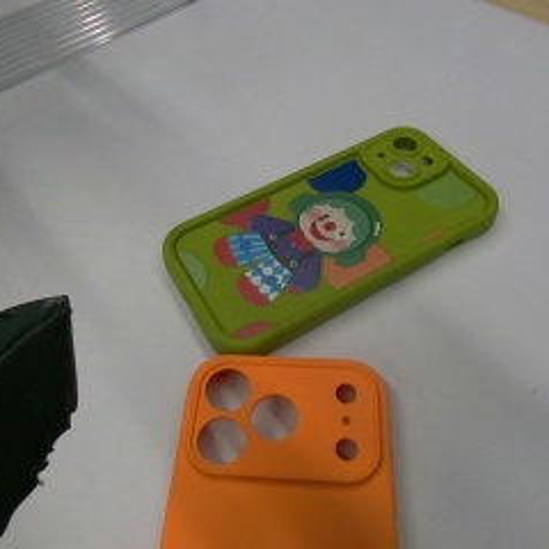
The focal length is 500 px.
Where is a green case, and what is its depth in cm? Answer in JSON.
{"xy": [275, 259], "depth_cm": 22.0}
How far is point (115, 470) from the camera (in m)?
0.183
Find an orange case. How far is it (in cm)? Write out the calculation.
Pixel: (303, 492)
Endpoints: (177, 452), (390, 452)
Size in the image = 390 - 177 = 213 px
True size ≈ 7.3 cm
Distance = focal length · true size / size in the image = 500 · 7.3 / 213 = 17.1 cm
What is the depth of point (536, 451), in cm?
17.6
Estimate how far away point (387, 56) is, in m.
0.323
